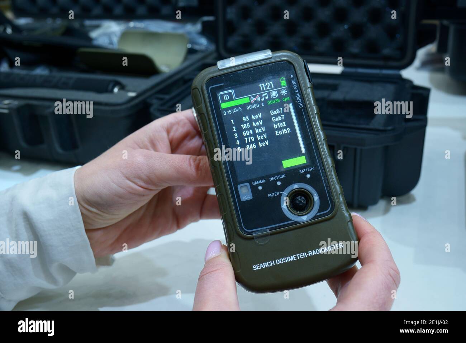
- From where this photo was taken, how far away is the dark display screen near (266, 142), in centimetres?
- Depth: 40.0 centimetres.
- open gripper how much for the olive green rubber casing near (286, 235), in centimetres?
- 7.1 centimetres
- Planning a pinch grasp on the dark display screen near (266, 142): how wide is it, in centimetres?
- Approximately 5.6 centimetres.
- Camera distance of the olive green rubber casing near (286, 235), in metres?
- Close to 0.385 metres.
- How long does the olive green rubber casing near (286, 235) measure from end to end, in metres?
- I'd put the olive green rubber casing near (286, 235) at 0.133 metres.
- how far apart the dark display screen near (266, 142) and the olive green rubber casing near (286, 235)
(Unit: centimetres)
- Close to 5.8 centimetres.
